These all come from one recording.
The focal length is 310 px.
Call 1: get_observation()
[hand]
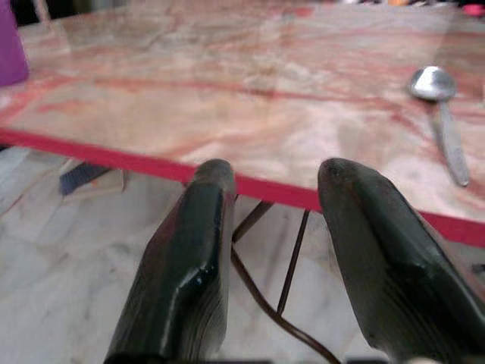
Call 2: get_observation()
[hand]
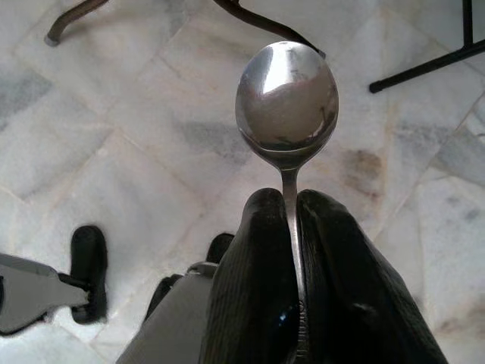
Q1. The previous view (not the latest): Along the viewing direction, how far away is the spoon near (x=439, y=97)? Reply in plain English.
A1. Looks like 0.269 m.

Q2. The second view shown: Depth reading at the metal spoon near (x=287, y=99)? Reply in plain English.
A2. That's 0.108 m.

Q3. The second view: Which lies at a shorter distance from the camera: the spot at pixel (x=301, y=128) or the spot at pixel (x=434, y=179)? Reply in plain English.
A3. That would be the spot at pixel (x=301, y=128).

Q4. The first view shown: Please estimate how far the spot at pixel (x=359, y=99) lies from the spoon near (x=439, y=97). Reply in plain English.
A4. Somewhere around 0.069 m.

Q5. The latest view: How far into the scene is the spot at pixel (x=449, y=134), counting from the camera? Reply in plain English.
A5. I'd estimate 0.694 m.

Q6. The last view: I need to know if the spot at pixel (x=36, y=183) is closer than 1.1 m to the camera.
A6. Yes.

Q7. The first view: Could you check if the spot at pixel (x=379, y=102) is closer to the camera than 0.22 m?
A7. No.

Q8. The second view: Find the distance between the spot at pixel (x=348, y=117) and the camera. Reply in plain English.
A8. 0.692 m or so.

